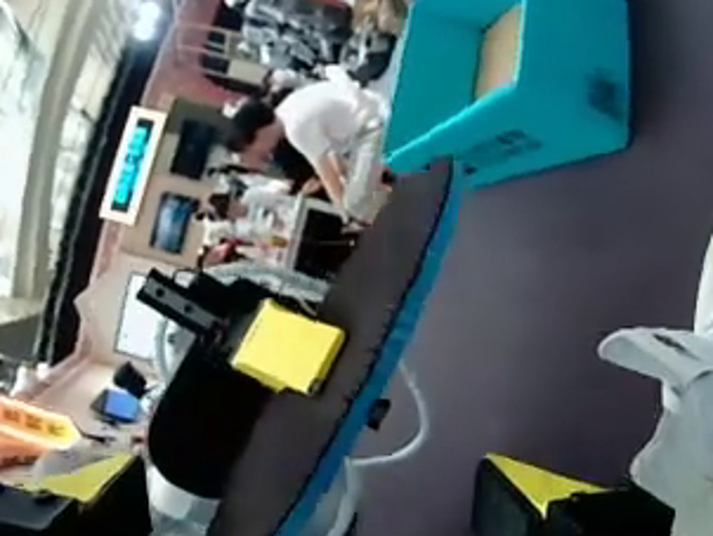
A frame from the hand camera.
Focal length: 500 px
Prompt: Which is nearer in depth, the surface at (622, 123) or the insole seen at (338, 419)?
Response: the insole seen at (338, 419)

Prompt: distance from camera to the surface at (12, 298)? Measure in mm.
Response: 5659 millimetres

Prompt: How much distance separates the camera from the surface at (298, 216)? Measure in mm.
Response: 2660 millimetres

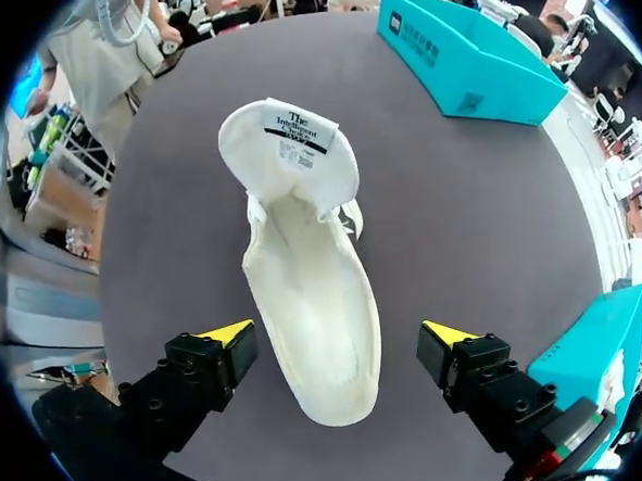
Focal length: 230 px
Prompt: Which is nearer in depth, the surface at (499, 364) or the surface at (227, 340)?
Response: the surface at (499, 364)

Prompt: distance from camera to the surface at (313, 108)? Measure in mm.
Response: 310 millimetres

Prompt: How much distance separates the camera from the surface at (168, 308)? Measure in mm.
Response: 238 millimetres

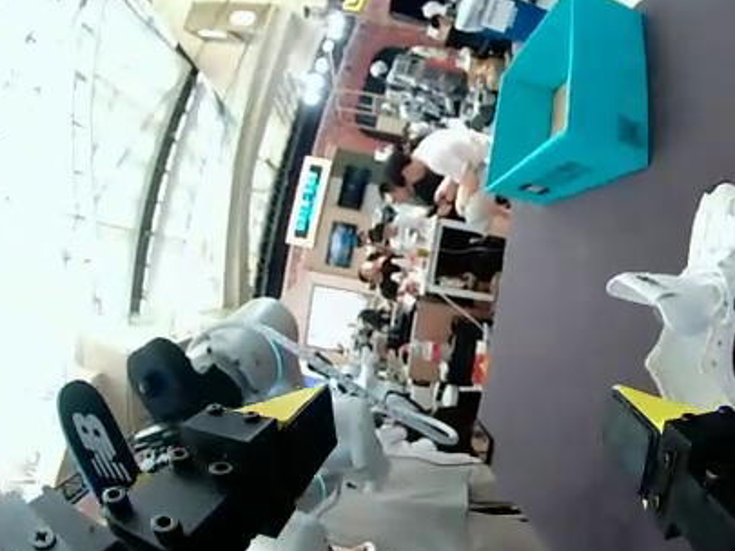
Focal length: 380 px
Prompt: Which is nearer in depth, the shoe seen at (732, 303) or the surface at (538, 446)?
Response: the shoe seen at (732, 303)

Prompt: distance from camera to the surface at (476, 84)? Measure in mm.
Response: 4024 millimetres

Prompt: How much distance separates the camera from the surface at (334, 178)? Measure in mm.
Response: 6529 millimetres

